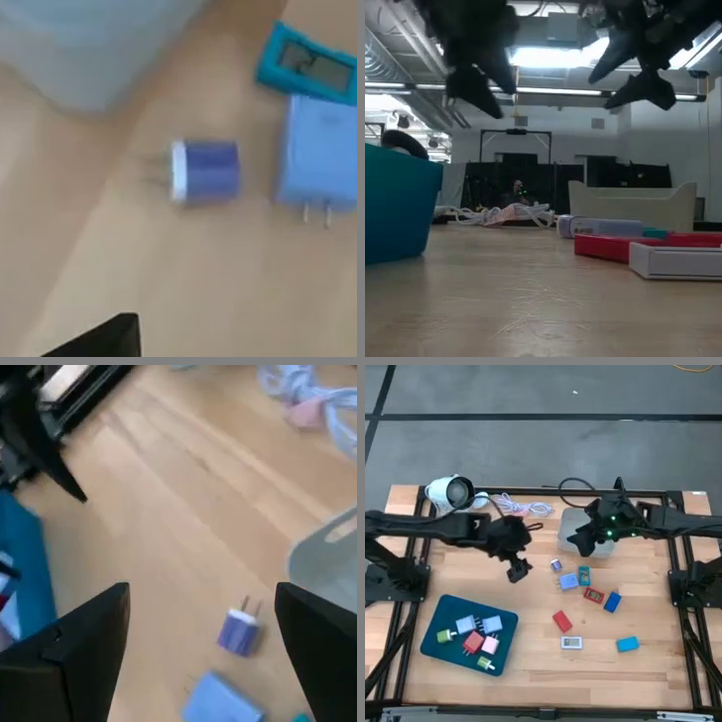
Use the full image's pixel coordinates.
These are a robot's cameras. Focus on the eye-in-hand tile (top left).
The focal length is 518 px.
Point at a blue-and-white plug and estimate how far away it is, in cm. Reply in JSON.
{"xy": [206, 169], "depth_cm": 26.1}
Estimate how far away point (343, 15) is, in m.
0.339
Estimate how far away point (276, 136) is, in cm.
30.8
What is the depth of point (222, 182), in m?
0.264
